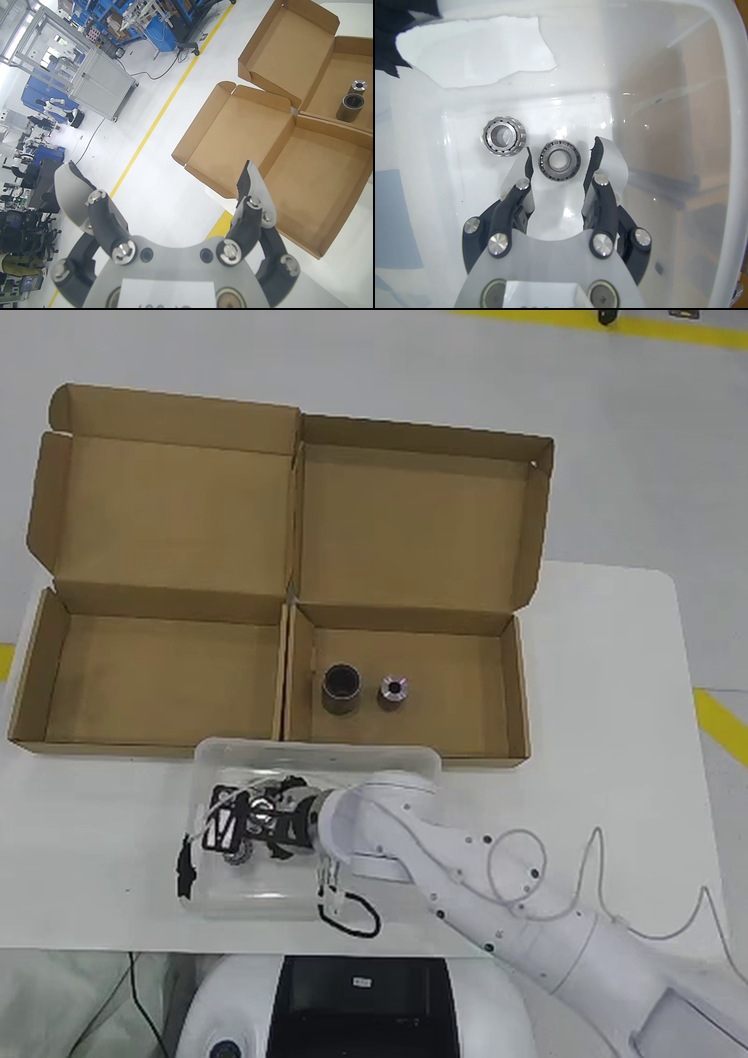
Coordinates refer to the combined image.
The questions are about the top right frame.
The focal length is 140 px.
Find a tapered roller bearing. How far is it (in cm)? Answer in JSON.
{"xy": [559, 160], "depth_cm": 13.5}
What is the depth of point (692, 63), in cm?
6.1
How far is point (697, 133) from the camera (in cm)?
6.5
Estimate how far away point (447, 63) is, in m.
0.069
